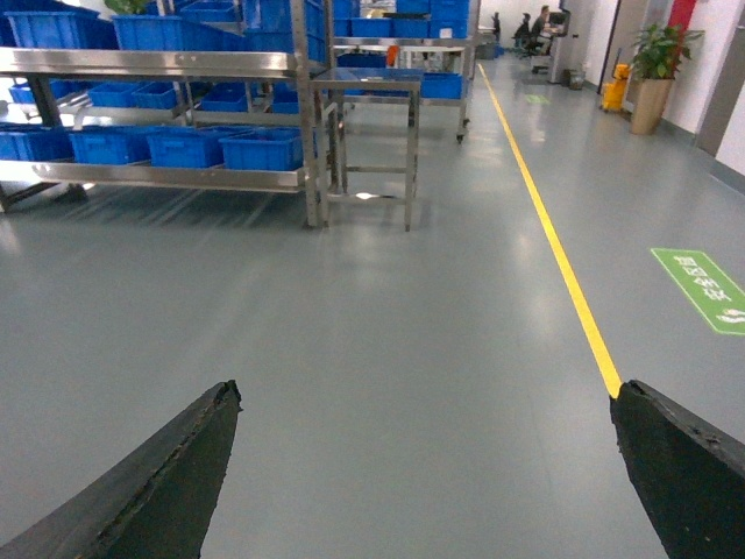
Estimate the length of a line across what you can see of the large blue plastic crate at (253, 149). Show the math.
Physical size ~ 39.6 cm
Endpoints: (224, 149), (302, 149)
Apparent size = 302 - 224 = 78 px
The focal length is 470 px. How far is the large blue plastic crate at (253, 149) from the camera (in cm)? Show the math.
Distance = focal length * physical size / apparent size = 470 * 39.6 / 78 = 238.6 cm
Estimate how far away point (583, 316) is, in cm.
191.0
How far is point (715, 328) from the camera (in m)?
1.855
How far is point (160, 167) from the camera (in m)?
2.473
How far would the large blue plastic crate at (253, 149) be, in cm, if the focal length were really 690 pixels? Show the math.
Distance = focal length * physical size / apparent size = 690 * 39.6 / 78 = 350.3 cm
